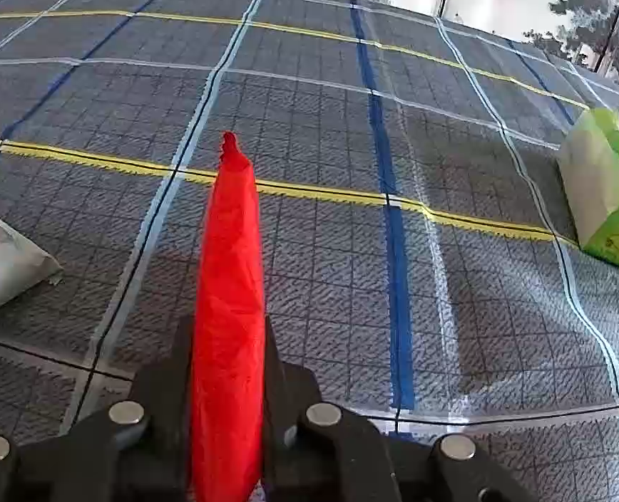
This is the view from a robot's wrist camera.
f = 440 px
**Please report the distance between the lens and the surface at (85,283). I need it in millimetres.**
About 150 mm

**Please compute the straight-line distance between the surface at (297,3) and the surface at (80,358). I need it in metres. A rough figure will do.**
About 0.41 m

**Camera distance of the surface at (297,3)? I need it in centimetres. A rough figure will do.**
About 41 cm

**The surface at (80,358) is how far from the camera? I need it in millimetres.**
About 131 mm

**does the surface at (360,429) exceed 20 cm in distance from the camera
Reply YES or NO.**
NO

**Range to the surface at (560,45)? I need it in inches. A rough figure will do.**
About 36 in

